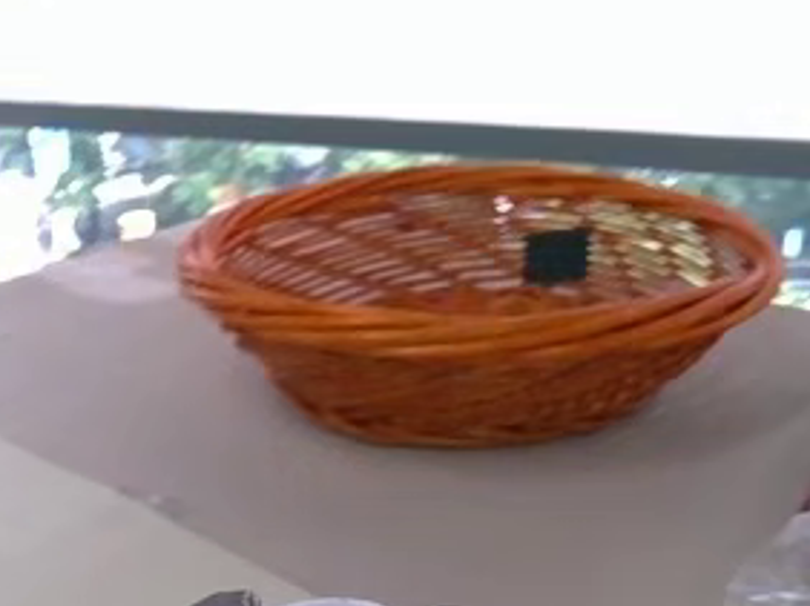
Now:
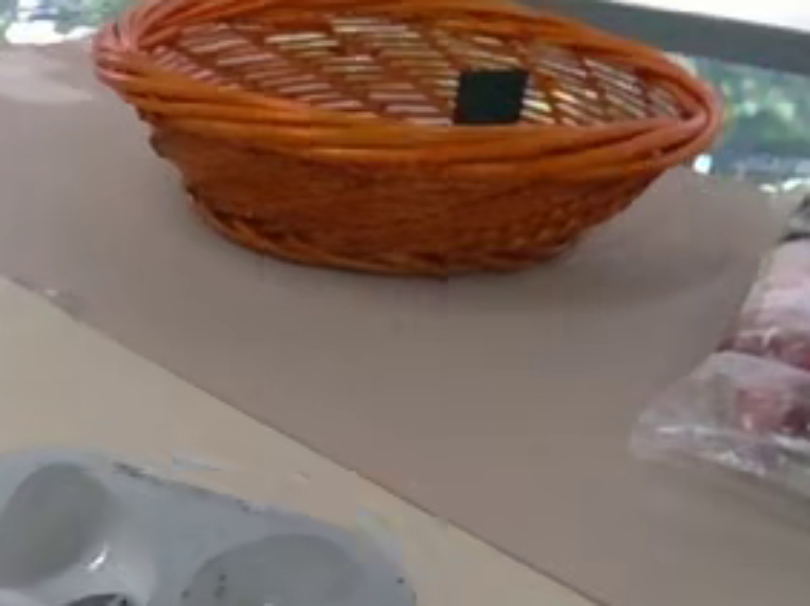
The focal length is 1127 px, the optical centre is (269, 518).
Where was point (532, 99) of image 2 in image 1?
[597, 254]
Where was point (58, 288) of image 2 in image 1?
[160, 494]
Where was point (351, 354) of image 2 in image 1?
[441, 538]
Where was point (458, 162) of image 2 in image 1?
[525, 348]
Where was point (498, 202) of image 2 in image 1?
[569, 377]
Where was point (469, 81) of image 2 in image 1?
[535, 243]
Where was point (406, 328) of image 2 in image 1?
[492, 505]
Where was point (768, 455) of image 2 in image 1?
out of view
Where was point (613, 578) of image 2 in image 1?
out of view
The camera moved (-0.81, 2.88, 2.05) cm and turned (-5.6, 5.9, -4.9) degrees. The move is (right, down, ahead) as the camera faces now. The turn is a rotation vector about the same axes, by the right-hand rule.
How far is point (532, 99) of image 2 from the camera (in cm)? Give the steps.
Match in image 1: (597, 254)
Lens distortion: small
With the camera's turn undone = (597, 254) rotated by (5.6, -5.9, 4.9) degrees = (507, 168)
Disparity in y = 168 − 99 = 69 px
Pixels from centre = 168 − 518 = -350 px
Depth = (focal length × move down − pixels from centre × move ahead) ÷ disparity = (1127 × 2.88 − (-350) × 2.05) ÷ 69 = (3245.76 − (-717.5)) ÷ 69 = 3963.26 ÷ 69 = 57.4 cm
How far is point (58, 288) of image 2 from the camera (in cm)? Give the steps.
Match in image 1: (160, 494)
Lens distortion: small
With the camera's turn undone = (160, 494) rotated by (5.6, -5.9, 4.9) degrees = (47, 368)
Disparity in y = 368 − 288 = 80 px
Pixels from centre = 368 − 518 = -150 px
Depth = (focal length × move down − pixels from centre × move ahead) ÷ disparity = (1127 × 2.88 − (-150) × 2.05) ÷ 80 = (3245.76 − (-307.5)) ÷ 80 = 3553.26 ÷ 80 = 44.4 cm
